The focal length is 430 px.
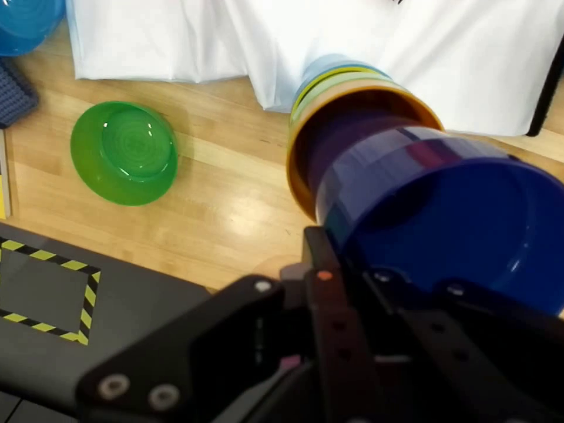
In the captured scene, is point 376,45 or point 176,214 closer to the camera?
point 376,45

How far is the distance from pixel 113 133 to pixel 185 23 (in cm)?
15.5

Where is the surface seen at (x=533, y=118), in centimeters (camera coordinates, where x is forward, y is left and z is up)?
(46.2, -25.7, 9.5)

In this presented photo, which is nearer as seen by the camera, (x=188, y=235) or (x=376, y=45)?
(x=376, y=45)

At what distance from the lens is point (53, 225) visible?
554 millimetres

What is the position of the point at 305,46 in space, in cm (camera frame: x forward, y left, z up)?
(44.1, -2.4, 16.8)

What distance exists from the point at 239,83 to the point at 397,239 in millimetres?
311

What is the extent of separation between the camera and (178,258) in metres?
0.571

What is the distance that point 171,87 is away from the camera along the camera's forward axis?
0.468 meters

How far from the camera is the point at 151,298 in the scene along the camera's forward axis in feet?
6.186

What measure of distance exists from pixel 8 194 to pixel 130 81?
9.05 inches

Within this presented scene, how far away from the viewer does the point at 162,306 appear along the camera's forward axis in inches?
74.96

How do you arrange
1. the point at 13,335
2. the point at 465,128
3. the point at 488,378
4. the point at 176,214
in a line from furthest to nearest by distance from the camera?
the point at 13,335 → the point at 176,214 → the point at 465,128 → the point at 488,378

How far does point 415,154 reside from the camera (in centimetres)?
15.2

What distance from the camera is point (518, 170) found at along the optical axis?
0.174 m

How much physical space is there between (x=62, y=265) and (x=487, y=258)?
1947mm

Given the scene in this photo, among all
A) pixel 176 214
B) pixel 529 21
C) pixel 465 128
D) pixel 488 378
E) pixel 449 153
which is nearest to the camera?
pixel 488 378

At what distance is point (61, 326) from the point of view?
198.5 centimetres

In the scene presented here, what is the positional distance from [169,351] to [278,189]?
17.00 inches

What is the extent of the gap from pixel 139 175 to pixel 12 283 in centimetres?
175.7

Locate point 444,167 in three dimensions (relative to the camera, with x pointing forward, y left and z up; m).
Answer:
(0.142, -0.052, 0.014)

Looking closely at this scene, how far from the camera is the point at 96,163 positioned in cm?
49.2
